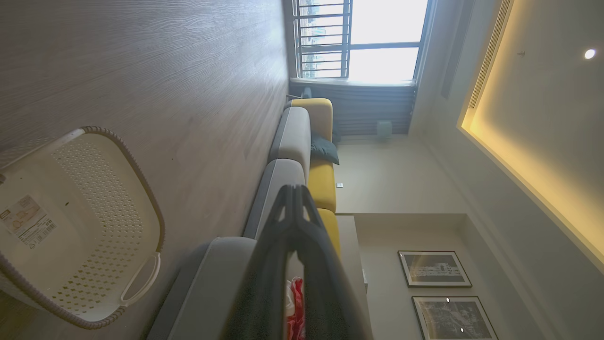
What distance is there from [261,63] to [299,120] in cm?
84.1

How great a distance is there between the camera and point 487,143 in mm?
2943

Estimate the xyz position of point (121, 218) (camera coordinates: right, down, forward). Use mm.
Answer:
(-383, 121, 488)

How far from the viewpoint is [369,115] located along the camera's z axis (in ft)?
13.09

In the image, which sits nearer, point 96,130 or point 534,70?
point 96,130

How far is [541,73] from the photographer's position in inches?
87.09

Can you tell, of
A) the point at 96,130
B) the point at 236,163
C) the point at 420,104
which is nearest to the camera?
the point at 96,130

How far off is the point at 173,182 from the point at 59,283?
0.41 m

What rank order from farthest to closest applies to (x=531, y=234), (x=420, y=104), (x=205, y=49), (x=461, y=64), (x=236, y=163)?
(x=420, y=104) → (x=461, y=64) → (x=531, y=234) → (x=236, y=163) → (x=205, y=49)

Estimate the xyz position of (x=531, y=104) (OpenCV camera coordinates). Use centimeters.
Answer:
(246.3, -62.1, 232.7)

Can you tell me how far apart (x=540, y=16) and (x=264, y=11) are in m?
2.72

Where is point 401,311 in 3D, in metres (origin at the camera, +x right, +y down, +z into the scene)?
(0.999, 1.449, 2.202)

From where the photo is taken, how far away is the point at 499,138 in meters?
2.70

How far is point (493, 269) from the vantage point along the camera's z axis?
7.360 feet

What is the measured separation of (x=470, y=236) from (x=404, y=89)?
7.863 feet

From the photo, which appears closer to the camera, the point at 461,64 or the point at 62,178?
the point at 62,178

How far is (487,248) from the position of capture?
2366 millimetres

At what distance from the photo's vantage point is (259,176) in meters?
1.82

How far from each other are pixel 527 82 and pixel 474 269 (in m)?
2.13

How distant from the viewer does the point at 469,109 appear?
316.6 cm

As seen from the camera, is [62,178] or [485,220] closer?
[62,178]

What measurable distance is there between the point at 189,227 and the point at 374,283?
2.28 metres

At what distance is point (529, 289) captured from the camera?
6.352 feet
